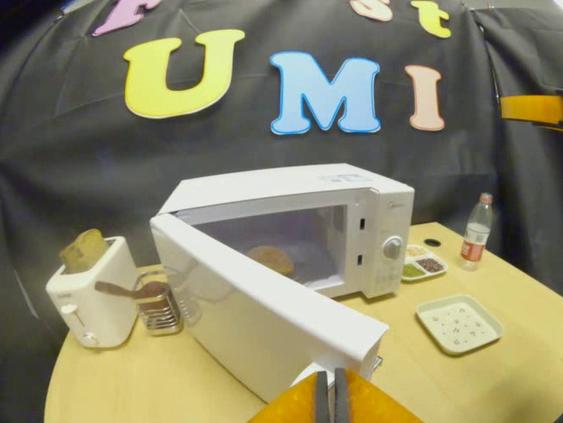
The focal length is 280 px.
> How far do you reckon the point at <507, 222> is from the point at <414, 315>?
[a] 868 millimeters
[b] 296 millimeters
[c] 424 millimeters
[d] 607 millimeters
a
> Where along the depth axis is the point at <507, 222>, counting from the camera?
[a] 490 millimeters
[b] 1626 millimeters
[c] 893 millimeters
c
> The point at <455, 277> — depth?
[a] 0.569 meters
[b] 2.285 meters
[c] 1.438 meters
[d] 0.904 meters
a
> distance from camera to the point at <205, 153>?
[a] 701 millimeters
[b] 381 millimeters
a
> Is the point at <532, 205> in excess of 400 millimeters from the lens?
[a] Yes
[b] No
a
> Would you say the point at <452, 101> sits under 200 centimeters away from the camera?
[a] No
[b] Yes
b
